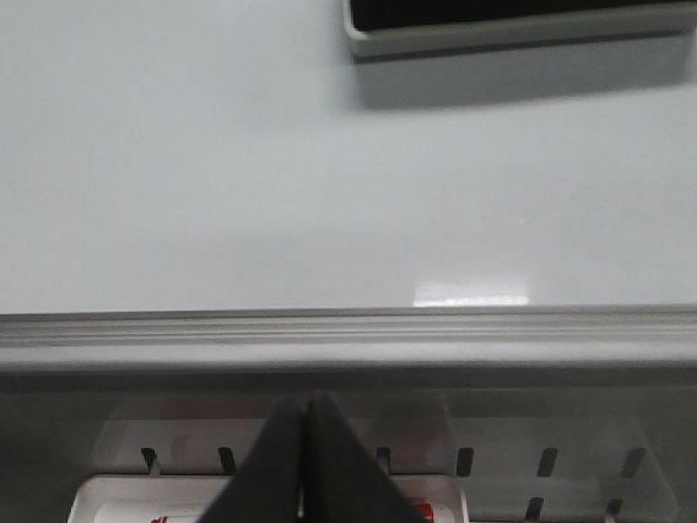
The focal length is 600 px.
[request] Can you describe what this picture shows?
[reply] It shows a close view of a glossy white board with a grey rail along its lower edge, part of a black object with a light grey border at the top, and a white tray below with the dark gripper tips in front.
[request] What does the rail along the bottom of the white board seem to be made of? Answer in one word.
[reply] Metal
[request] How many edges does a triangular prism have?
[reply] Nine edges
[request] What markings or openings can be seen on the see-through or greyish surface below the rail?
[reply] It has a row of short, dark slots.
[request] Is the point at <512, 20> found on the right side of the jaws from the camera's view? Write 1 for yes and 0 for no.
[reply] 1
